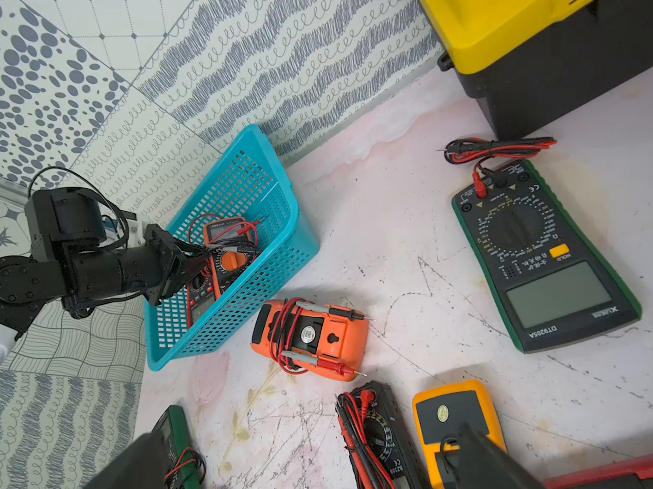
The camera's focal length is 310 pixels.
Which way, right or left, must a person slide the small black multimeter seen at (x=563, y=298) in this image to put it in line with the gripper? Left
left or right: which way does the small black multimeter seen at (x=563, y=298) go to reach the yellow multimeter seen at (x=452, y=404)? Left
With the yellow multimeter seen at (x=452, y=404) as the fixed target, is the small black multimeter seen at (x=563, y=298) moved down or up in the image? Down
